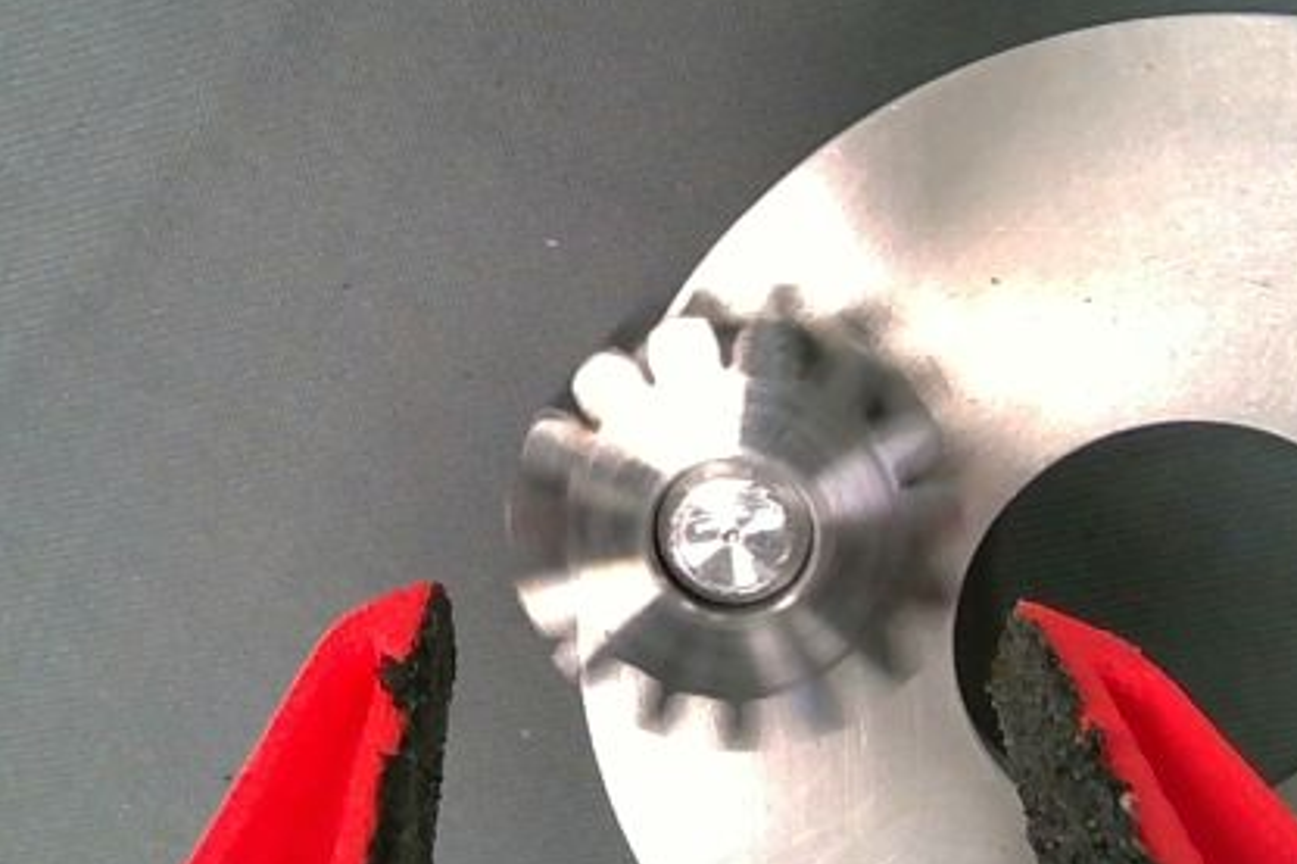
Prompt: Should I tell a person facing the camera to turn to their right from the gear to find the round silver disc?
Response: no

Prompt: If arms enter from the left and right edges of the photo and the nearer arm always does the grasp, should the right arm take the round silver disc?
Response: yes

Prompt: With y growing downward, would a filter keeping objects whose y is smaller than the y of the gear keep the round silver disc?
Response: yes

